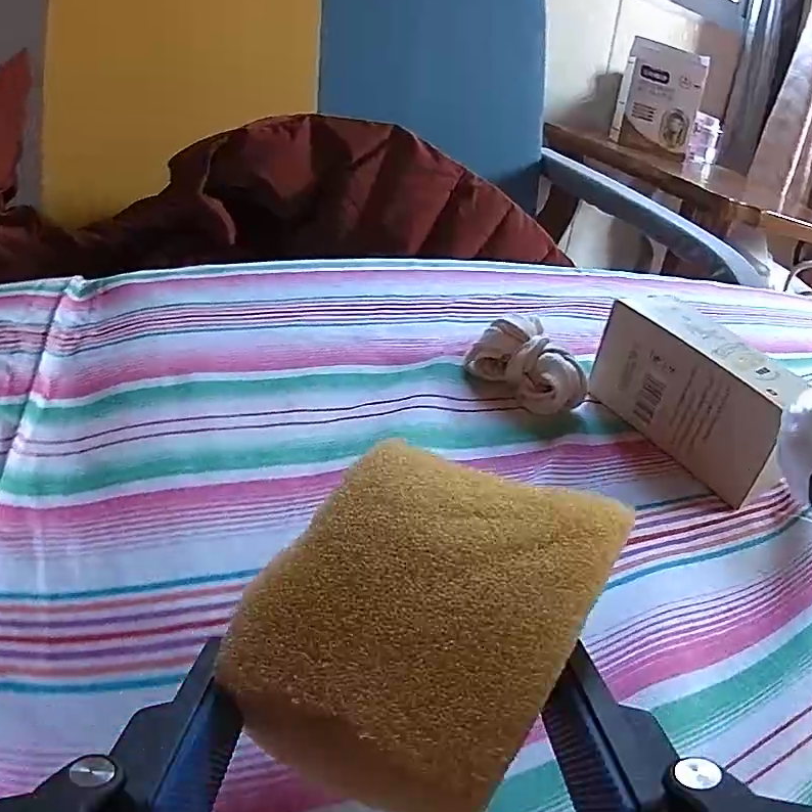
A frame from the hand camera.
- I'm curious how wide the yellow sponge seen at column 417, row 637 is. Give it in centimetres. No need to be exact.
- I'd estimate 5 cm.
- need distance the yellow sponge seen at column 417, row 637 to the red-brown jacket seen at column 284, row 197
Give it in centimetres. No need to be exact.
- Close to 48 cm.
- Give me the range from the camera to the yellow sponge seen at column 417, row 637. Give it in centimetres. No need to be exact.
- 10 cm from the camera.
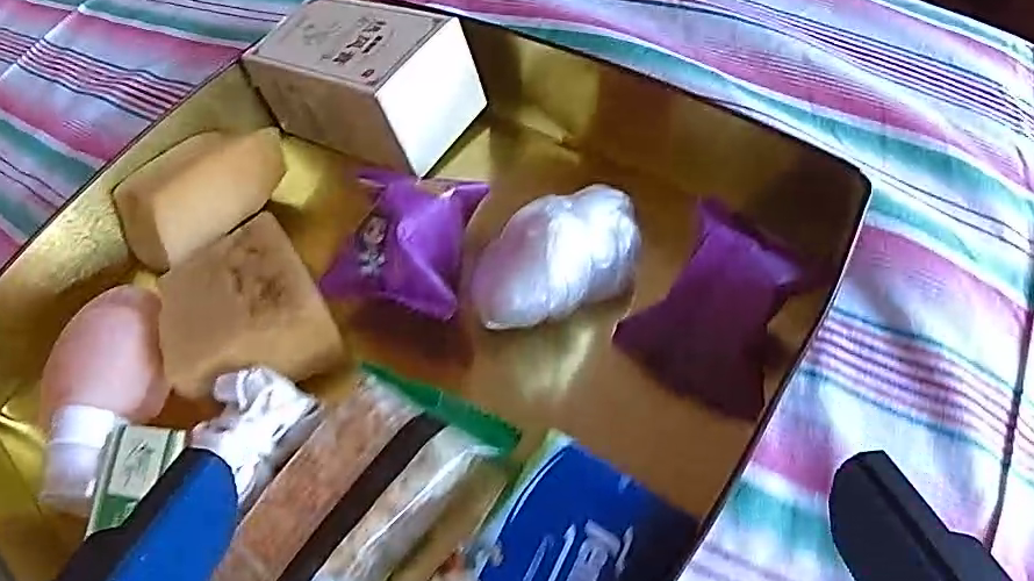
- I'm curious how wide the cream box seen at column 364, row 84 is. Give it in centimetres. No need to be exact.
- I'd estimate 7 cm.
- need distance the cream box seen at column 364, row 84 to the gold tray seen at column 817, row 235
Give it in centimetres. No need to be exact.
- Close to 18 cm.
- Give me the range from the camera to the cream box seen at column 364, row 84. Give it in centimetres. No need to be exact.
- 27 cm from the camera.
